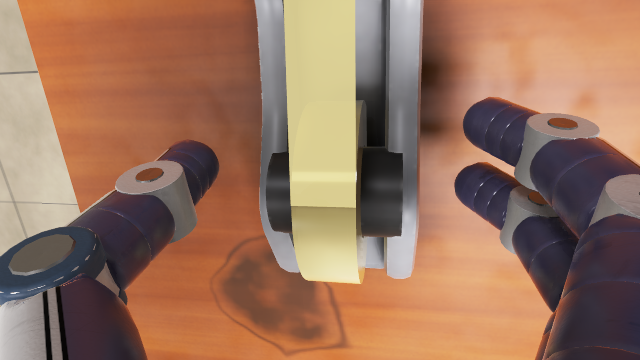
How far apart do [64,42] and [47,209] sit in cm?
127.7

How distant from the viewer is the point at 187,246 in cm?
21.2

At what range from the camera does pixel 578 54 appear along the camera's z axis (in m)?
0.145

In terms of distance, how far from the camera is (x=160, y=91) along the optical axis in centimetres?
18.2

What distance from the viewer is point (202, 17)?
0.166m

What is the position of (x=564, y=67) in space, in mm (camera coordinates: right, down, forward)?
(96, -44, 148)

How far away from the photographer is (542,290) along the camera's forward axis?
9.1cm

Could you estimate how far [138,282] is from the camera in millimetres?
228

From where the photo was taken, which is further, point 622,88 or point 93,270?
point 622,88

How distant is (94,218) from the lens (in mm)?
89

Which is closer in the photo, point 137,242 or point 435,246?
point 137,242

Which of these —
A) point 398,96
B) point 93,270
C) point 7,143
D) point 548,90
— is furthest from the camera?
point 7,143

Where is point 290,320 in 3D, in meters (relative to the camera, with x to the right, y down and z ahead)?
(-0.017, 0.081, 0.217)

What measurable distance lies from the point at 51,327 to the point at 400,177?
9.6cm

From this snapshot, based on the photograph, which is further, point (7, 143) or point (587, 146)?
point (7, 143)

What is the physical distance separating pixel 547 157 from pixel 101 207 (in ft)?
0.356

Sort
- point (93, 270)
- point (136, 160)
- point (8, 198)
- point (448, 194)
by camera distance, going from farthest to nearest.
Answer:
point (8, 198)
point (136, 160)
point (448, 194)
point (93, 270)

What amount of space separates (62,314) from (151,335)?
0.204m

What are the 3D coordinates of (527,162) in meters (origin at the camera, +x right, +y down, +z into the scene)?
(0.054, -0.005, 0.098)

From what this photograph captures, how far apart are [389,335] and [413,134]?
0.130 metres

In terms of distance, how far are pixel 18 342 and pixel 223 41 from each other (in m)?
0.139

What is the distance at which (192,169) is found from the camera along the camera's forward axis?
4.57 inches

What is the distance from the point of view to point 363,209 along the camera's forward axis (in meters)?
0.124
